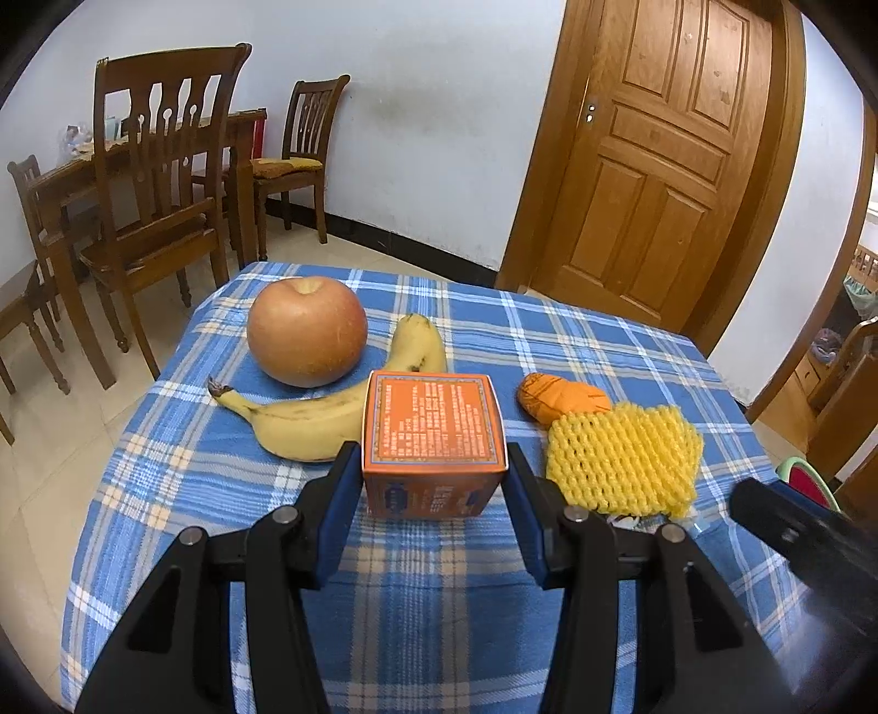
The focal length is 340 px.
<question>Rotating the image by a full turn, which half holds the round reddish-brown fruit near (306,325), left or right? Answer in JSON.</question>
<answer>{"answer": "left"}</answer>
<question>If the banana had to be moved to sit on the centre marker, should it go left or right? Answer in JSON.</question>
<answer>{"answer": "right"}</answer>
